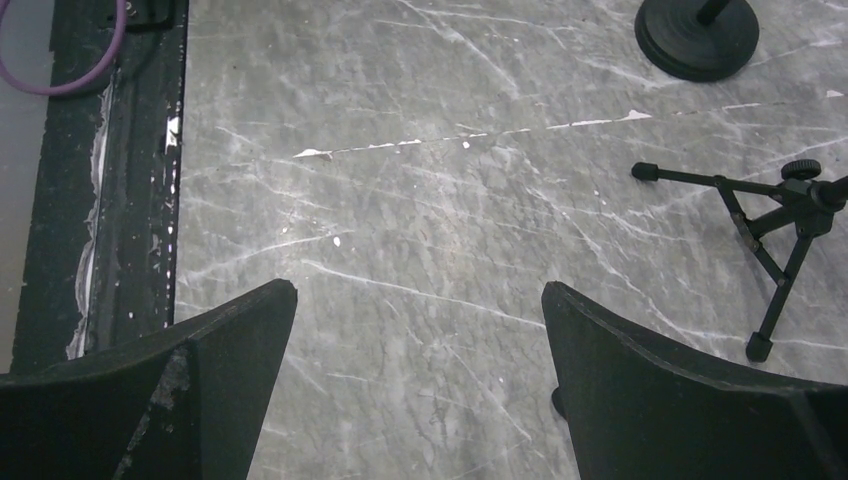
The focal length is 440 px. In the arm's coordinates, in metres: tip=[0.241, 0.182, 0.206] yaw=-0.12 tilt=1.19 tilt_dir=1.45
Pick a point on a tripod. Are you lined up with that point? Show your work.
Tripod: at (781, 221)
Going straight down, the gripper lands at: (422, 342)
Gap right in the picture ≈ 0.265 m
Gap up in the picture ≈ 0.083 m
Picture right, in the arm's axes = (cos(yaw), sin(yaw)) = (cos(-0.12), sin(-0.12)) = (0.993, -0.120)
Picture up, in the arm's axes = (-sin(yaw), cos(yaw)) = (0.120, 0.993)
Move = gap right × picture right + gap up × picture up = 0.265 × (0.993, -0.120) + 0.083 × (0.120, 0.993) = (0.273, 0.051) m
Goal = tip + move = (0.241, 0.182) + (0.273, 0.051) = (0.514, 0.233) m
Distance to move = √(0.273² + 0.051²) = 0.278 m
Lined up (within 0.02 m)? 0.278 ≥ 0.02, so no
